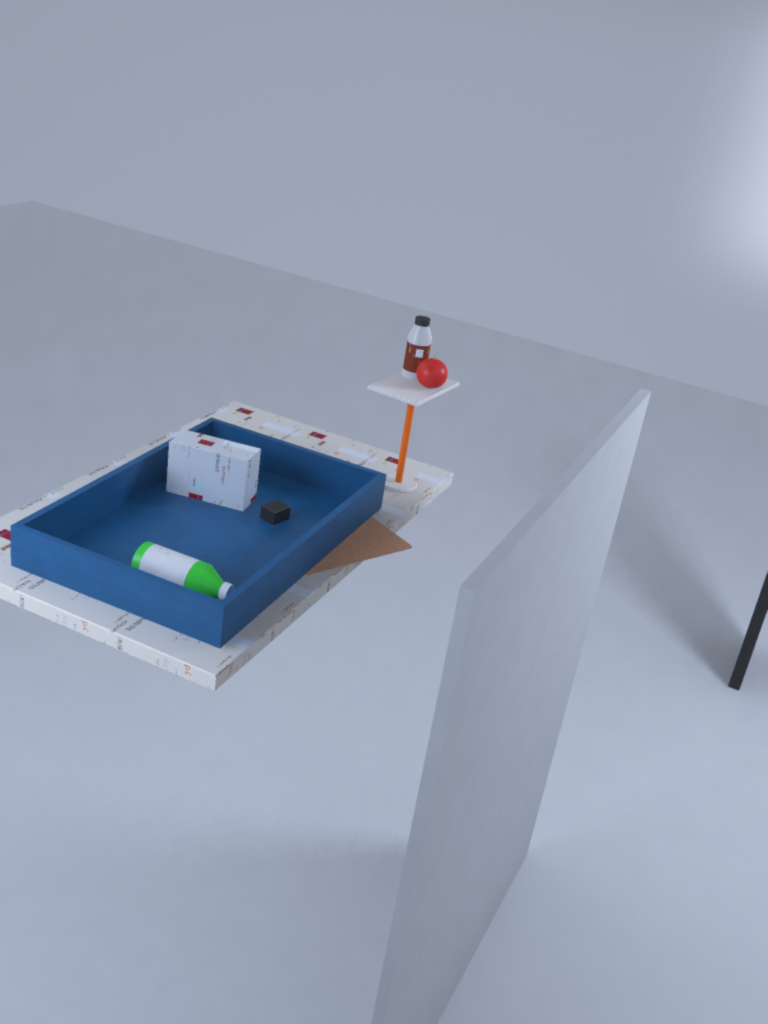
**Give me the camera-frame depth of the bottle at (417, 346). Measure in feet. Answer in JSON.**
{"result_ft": 7.2}

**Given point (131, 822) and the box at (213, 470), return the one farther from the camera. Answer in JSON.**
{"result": "point (131, 822)"}

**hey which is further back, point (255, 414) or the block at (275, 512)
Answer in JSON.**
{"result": "point (255, 414)"}

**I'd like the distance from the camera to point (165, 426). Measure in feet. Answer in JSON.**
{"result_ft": 15.3}

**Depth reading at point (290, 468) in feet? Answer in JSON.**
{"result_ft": 7.4}

